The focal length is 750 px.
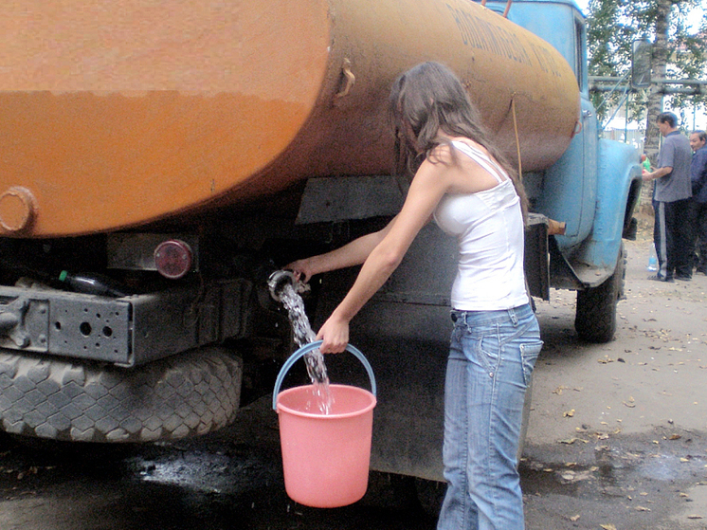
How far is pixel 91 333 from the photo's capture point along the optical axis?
2303 mm

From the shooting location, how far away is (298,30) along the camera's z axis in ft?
6.73

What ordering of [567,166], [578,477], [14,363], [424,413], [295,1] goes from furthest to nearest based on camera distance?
1. [567,166]
2. [578,477]
3. [424,413]
4. [14,363]
5. [295,1]

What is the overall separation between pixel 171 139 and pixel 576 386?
402 centimetres

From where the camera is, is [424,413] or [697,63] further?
[697,63]

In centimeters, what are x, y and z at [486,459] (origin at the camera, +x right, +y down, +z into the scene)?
(41, 60, 231)

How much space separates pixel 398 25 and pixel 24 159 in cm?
127

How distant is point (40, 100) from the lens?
2.26 metres

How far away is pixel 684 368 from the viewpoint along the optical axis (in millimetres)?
5855

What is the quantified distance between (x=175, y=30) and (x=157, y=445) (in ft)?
8.39

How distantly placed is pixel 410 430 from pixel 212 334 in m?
0.85

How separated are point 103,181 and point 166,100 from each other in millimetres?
324

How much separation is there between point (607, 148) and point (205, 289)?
4251mm

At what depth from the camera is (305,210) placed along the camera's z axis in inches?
96.7

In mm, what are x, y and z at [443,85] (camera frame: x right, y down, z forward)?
(274, -547, 2277)

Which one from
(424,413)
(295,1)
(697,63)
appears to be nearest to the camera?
(295,1)

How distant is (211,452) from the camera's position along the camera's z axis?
3.92m

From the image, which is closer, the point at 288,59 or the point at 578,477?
the point at 288,59

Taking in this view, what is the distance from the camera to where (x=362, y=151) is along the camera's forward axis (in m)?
2.57

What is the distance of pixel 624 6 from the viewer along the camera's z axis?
17.8m

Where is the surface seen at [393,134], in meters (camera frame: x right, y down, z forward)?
(0.14, -0.46, 2.64)

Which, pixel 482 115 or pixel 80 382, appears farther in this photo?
pixel 482 115

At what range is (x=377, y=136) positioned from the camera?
2.59 metres
